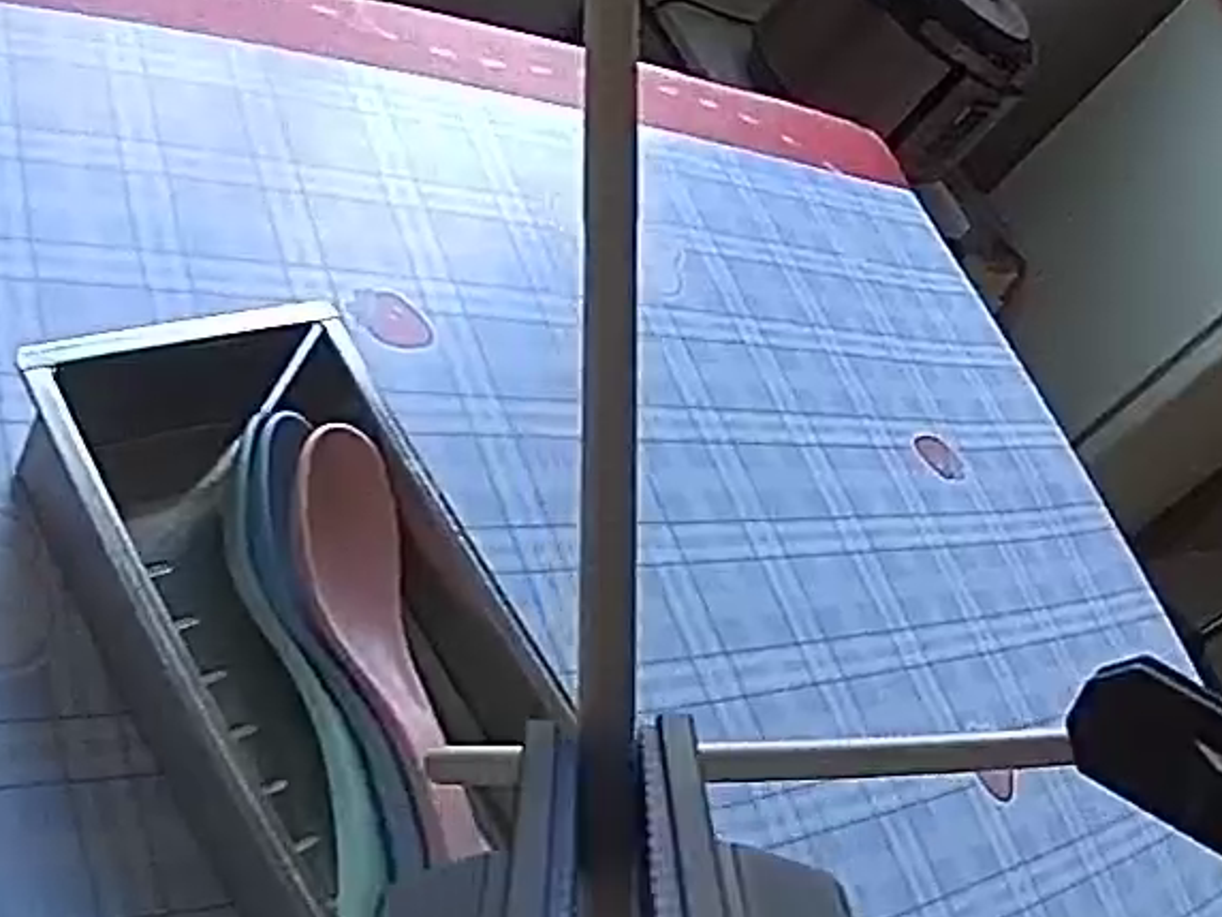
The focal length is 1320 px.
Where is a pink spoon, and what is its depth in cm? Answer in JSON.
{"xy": [351, 544], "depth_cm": 32.8}
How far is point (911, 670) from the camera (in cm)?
47.8
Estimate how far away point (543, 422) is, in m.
0.446
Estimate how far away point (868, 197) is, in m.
0.705
